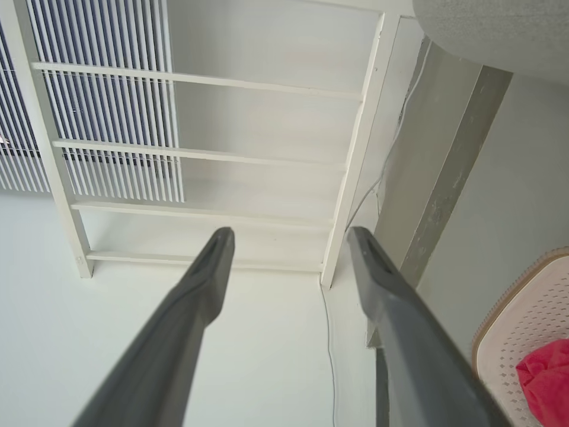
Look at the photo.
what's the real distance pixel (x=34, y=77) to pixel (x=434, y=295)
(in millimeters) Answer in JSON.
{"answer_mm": 1163}
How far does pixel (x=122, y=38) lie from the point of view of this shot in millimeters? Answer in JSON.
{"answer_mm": 671}
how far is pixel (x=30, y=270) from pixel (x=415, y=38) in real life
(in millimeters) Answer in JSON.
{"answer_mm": 1428}
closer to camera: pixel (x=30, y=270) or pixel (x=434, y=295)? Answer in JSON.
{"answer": "pixel (x=434, y=295)"}
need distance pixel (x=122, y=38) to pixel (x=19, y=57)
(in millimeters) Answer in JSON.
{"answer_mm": 246}
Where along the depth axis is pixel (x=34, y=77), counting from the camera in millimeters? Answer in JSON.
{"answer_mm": 671}
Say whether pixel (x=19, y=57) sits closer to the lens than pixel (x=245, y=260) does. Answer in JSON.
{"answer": true}
